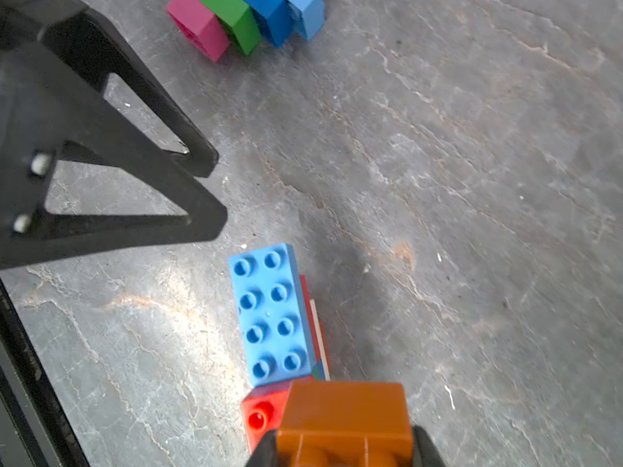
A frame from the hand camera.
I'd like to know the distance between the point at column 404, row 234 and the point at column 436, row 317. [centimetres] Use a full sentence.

The point at column 404, row 234 and the point at column 436, row 317 sit about 6.0 cm from each other.

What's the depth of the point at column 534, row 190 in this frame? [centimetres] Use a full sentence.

The range from the camera to the point at column 534, row 190 is 23.9 cm.

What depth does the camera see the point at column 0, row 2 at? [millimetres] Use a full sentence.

The point at column 0, row 2 sits 115 mm from the camera.

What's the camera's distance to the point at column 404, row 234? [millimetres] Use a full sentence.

The estimated depth of the point at column 404, row 234 from the camera is 249 mm.

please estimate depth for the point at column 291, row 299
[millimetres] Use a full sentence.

From where the picture was taken, the point at column 291, row 299 is about 178 mm away.

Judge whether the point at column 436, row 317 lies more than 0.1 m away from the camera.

Yes

